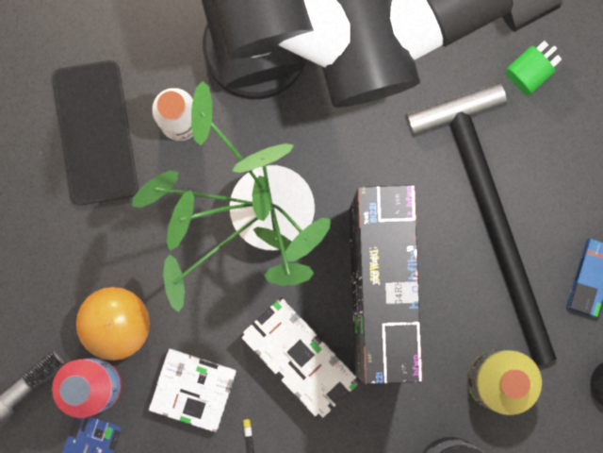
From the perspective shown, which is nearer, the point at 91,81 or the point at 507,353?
the point at 507,353

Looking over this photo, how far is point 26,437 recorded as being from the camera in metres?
1.859

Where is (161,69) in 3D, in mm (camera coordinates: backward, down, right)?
(-1884, -177, -158)

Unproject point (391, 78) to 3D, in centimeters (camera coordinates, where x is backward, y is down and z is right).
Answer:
(-159.9, -14.1, 8.6)

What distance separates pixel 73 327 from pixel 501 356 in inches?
18.95

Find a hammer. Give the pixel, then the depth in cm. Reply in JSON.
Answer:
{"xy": [489, 202], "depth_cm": 185.0}

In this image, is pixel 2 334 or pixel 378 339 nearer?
pixel 378 339

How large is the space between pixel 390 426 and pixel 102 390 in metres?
0.335

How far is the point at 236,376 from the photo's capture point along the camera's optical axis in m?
1.863

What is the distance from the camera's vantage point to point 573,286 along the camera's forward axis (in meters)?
1.861

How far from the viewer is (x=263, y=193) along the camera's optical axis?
1631 millimetres

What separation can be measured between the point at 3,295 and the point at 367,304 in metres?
0.493

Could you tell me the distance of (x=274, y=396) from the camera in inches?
73.29

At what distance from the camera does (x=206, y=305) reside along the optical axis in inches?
73.53

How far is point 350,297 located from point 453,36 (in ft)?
1.208

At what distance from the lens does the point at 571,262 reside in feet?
6.139

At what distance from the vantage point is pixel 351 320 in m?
1.867
